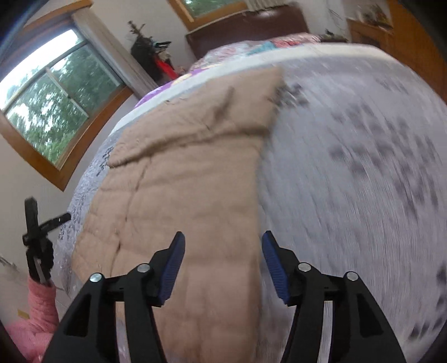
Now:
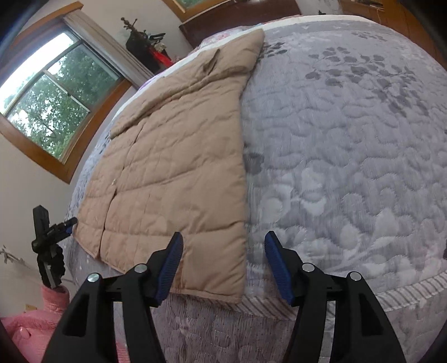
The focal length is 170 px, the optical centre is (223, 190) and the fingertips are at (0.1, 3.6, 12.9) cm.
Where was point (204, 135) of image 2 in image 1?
[217, 214]
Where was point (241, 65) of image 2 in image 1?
[259, 123]
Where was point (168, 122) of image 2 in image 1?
[174, 182]
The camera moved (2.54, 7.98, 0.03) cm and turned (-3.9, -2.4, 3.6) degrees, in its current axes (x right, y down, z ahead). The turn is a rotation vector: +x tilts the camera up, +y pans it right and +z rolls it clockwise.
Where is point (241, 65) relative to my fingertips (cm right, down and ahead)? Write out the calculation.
Same point in image 1: (259, 123)
Lens distortion: too large to triangulate
Depth by eye ≈ 21.3 cm
Right of the camera ≈ 2.8 cm
Down from the camera ≈ -19.6 cm
Offset = (right, down, depth) - fingertips = (2.8, -19.6, 21.3) - (0.1, 3.6, 12.9) = (2.7, -23.2, 8.4) cm
Would closing now pinch that exact spot? no
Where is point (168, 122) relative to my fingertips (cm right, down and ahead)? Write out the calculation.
Same point in image 1: (174, 182)
Lens distortion: too large to triangulate
Depth by eye ≈ 23.6 cm
Right of the camera ≈ -8.5 cm
Down from the camera ≈ -10.3 cm
Offset = (right, down, depth) - fingertips = (-8.5, -10.3, 23.6) - (0.1, 3.6, 12.9) = (-8.6, -13.9, 10.7) cm
Would closing now pinch that exact spot? no
